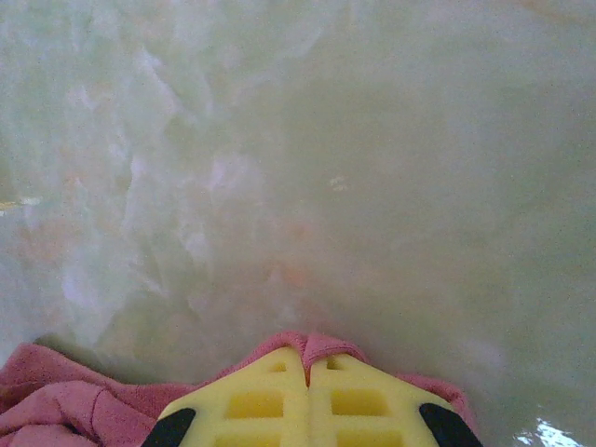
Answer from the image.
deeper object, pixel (328, 29) vs pixel (46, 199) ... Pixel (46, 199).
deeper object, pixel (233, 158) vs pixel (521, 322) ... Pixel (233, 158).
pixel (252, 211) depth (from camera) ... 10.4 centimetres.
